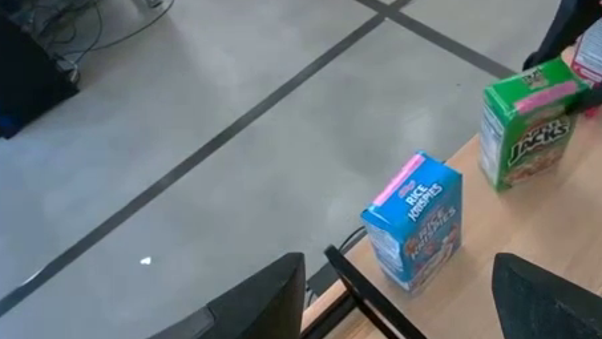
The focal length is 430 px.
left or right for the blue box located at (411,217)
right
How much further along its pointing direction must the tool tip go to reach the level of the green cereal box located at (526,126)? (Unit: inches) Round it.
around 11 inches
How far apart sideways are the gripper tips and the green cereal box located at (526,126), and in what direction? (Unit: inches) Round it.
right by 5 inches
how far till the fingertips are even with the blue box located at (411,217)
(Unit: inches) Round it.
around 7 inches
